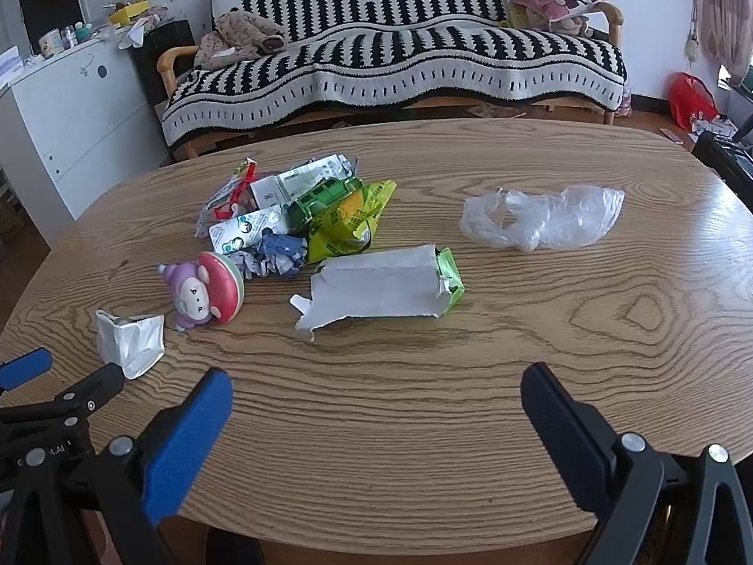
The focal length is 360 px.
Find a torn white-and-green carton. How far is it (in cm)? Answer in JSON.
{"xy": [381, 288], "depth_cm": 25.9}
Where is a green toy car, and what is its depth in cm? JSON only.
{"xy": [323, 199], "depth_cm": 31.5}
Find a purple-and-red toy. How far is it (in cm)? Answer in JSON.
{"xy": [204, 295], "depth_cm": 27.1}
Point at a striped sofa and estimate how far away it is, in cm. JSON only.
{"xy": [392, 56], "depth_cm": 93.7}
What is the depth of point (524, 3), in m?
1.03
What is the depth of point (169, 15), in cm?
123.1
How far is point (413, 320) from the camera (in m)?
0.27
